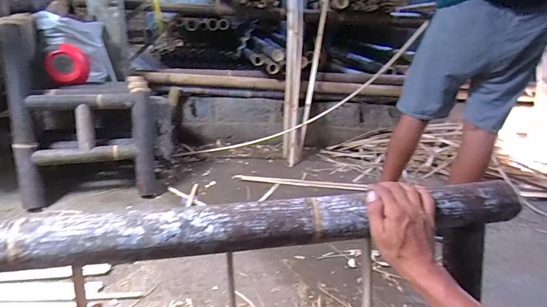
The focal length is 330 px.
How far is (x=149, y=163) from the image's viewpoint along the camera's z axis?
1517mm

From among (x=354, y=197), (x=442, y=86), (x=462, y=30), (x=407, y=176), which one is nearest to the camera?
(x=354, y=197)

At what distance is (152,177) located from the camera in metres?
1.545

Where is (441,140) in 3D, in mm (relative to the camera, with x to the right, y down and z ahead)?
(956, -76, 1878)

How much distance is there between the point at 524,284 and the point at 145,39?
255.4cm

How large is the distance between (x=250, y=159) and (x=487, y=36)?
1282 millimetres

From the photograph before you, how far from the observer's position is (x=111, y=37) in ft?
5.868

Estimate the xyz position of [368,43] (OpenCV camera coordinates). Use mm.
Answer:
(643, -747, 2228)

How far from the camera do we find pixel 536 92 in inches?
73.15

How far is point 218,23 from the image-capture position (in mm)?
2343

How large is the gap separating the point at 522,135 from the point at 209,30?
2195 mm

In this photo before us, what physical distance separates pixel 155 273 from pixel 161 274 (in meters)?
0.022

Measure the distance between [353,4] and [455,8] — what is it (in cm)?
91.1

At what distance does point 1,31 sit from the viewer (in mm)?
1290

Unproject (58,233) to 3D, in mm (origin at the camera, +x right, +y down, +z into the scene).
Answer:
(-286, 107, 437)

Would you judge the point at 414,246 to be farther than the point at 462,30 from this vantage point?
No

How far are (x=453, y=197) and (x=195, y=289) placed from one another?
82.3 centimetres

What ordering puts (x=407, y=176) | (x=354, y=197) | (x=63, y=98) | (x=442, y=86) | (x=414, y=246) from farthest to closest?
(x=407, y=176) → (x=63, y=98) → (x=442, y=86) → (x=354, y=197) → (x=414, y=246)

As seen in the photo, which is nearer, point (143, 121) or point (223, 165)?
point (143, 121)

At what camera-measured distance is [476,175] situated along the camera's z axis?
132.7 cm

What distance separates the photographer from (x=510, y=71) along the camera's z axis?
1089mm

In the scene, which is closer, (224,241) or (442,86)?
(224,241)

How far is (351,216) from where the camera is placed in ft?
1.612
